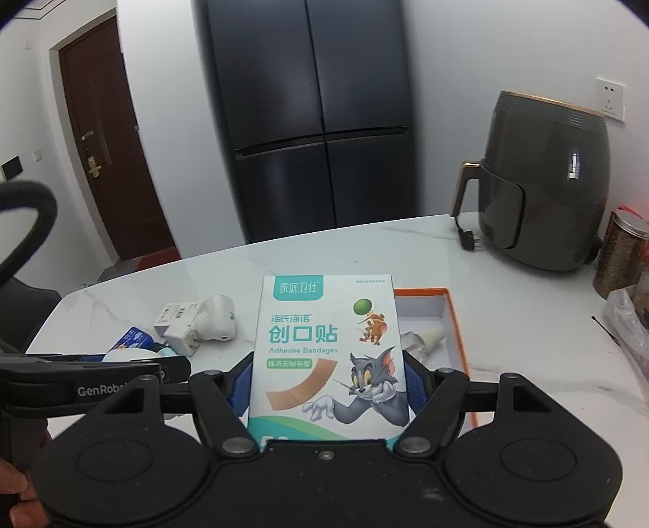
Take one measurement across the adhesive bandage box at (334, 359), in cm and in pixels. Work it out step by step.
True size ≈ 5.9 cm
Edge pixels: (253, 361), (402, 359)
Size in pixels = sqrt((402 - 253)^2 + (361 - 359)^2) = 149 px
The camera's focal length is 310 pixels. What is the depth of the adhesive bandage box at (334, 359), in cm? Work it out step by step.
Depth = focal length * true size / size in pixels = 310 * 5.9 / 149 = 12.3 cm
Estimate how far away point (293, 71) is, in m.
1.005
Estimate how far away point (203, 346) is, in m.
0.407
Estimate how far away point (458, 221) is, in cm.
58.2
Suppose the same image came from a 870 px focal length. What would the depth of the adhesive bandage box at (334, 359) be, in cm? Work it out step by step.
Depth = focal length * true size / size in pixels = 870 * 5.9 / 149 = 34.4 cm
